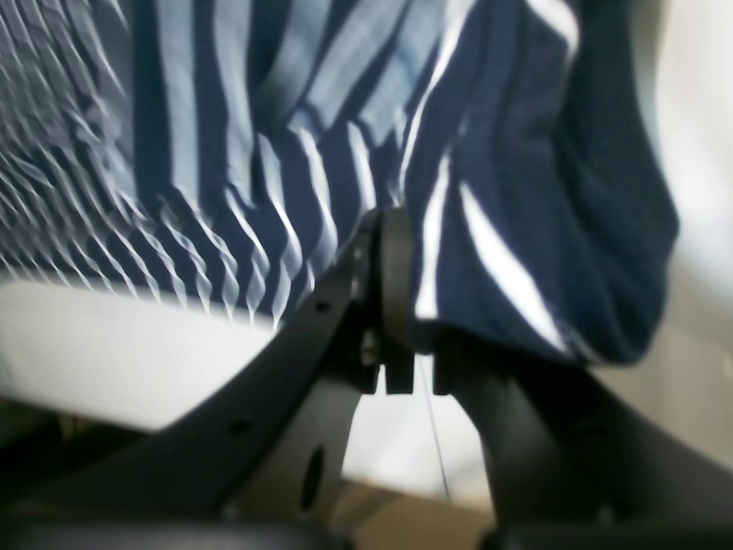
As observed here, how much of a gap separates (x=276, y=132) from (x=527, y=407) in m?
0.177

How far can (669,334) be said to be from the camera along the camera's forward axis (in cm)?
15.1

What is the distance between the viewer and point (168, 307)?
1.074 feet

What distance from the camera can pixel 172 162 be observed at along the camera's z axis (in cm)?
24.7

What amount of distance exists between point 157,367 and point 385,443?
21.1 cm

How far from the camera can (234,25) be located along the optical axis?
209 millimetres

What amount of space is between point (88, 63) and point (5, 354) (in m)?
0.421

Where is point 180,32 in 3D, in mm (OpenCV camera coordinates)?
(-92, -121, 224)

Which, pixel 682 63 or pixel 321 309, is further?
pixel 682 63

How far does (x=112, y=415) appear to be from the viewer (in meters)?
0.440

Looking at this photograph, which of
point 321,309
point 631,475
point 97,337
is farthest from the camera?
point 97,337

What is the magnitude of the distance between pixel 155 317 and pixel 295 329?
29.9 cm

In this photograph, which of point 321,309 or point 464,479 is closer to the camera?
point 321,309

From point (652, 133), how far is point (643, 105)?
0.033 ft

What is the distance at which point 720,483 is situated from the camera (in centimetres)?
4.5

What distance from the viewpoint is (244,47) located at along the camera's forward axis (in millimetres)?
204

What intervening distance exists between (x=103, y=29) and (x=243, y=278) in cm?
17.1

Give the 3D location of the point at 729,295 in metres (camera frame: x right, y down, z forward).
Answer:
(0.130, 0.007, 0.137)

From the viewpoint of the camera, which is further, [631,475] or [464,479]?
[464,479]

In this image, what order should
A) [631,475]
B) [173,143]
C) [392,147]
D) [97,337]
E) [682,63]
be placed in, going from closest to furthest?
[631,475]
[682,63]
[392,147]
[173,143]
[97,337]

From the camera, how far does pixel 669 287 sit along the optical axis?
0.480 feet

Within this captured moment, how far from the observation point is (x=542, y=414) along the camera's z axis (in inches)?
2.34

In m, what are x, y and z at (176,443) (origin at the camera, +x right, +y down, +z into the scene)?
(-0.024, 0.022, 0.057)
